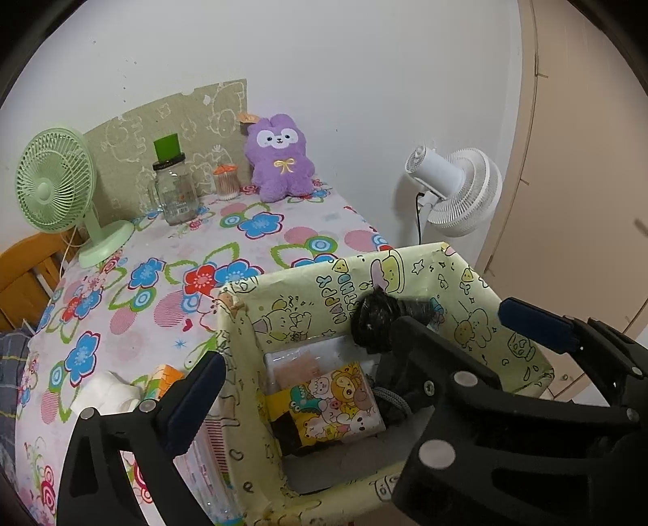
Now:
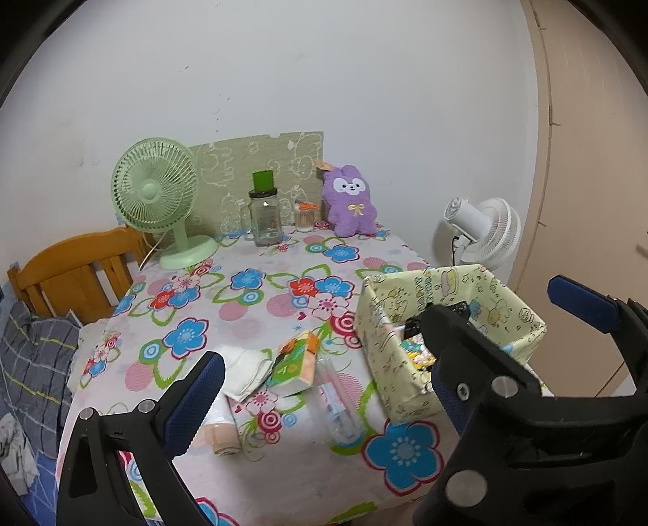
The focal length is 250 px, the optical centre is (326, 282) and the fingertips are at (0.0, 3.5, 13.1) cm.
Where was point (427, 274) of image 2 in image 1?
[342, 268]
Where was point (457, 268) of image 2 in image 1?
[402, 253]
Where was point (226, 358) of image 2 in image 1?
[96, 397]
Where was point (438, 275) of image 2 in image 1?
[363, 267]
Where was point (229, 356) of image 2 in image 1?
[98, 393]
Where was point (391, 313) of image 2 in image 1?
[287, 331]
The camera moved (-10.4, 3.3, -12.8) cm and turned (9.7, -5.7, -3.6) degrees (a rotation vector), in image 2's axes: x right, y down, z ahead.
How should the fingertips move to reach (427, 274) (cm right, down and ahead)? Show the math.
In image 1: (342, 268)
Lens distortion: too large to triangulate
Estimated depth ≈ 31.1 cm
Right of the camera ≈ 13.3 cm
Down from the camera ≈ -1.2 cm
From the fingertips = (right, down, depth) - fingertips = (13.3, -1.2, 31.1) - (0.0, 3.5, 13.1) = (13.3, -4.7, 18.0) cm
Between the fingers? no
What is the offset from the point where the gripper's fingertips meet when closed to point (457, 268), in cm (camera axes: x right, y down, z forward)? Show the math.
In image 1: (402, 253)
Lens distortion: large, but it has little effect on this depth
Corrected for the turn = (402, 253) rotated by (-9.7, 5.7, 3.6) degrees = (430, 301)
Shift in y = 301 - 268 = 33 px
Pixels from centre = 301 - 282 = 19 px
Depth = (focal length · move down - pixels from centre · move ahead) / shift = (250 · 3.3 - 19 · (-12.8)) / 33 = (825 - (-243.2)) / 33 = 1068.2 / 33 = 32.4 cm
Right of the camera ≈ 18.8 cm
Down from the camera ≈ -2.0 cm
From the fingertips = (right, down, depth) - fingertips = (18.8, -2.0, 32.4) - (0.0, 3.5, 13.1) = (18.8, -5.5, 19.3) cm
Between the fingers? no
